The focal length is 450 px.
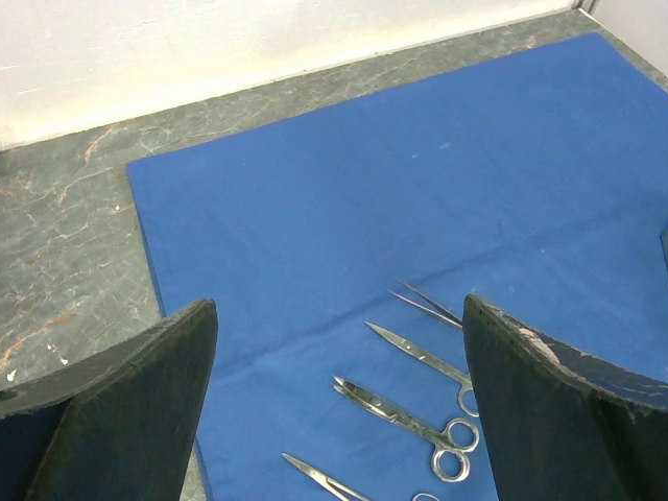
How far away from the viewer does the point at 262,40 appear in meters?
0.63

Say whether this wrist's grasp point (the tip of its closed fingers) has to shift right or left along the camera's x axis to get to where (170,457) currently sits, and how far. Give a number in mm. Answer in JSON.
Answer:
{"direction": "left", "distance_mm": 41}

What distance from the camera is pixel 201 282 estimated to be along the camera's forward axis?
1.545ft

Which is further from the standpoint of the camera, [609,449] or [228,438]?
[228,438]

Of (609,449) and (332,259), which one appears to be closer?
(609,449)

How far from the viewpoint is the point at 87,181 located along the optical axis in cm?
55.5

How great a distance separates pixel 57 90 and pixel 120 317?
330mm

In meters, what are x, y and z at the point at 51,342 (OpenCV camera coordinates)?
(-0.276, 0.090, 0.444)

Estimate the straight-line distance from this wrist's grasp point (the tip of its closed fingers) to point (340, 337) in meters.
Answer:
0.29

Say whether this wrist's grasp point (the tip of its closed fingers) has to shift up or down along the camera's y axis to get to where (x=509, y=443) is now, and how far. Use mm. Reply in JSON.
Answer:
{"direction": "down", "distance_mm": 27}

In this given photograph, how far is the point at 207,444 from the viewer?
385 mm

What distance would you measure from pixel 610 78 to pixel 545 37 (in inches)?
5.08

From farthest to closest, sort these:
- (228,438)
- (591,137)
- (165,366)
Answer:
(591,137) > (228,438) > (165,366)

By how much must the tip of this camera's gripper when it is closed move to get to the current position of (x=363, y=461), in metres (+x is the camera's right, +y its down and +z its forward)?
(0.023, 0.159, 0.228)

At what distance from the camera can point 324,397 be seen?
0.41 metres

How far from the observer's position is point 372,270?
47.6 cm

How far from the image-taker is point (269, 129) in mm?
591

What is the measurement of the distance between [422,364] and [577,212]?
267mm

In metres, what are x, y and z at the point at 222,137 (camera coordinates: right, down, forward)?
(-0.143, -0.146, 0.585)

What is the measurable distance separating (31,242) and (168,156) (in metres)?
0.18

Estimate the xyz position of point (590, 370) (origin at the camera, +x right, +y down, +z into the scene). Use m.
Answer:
(0.049, 0.023, 0.085)

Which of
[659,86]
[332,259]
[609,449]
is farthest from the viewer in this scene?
[659,86]

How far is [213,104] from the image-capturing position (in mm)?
628

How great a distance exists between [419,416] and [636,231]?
1.089ft

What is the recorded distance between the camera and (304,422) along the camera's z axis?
15.54 inches

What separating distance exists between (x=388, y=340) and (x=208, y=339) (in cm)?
31.5

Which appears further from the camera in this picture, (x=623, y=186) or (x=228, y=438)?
(x=623, y=186)
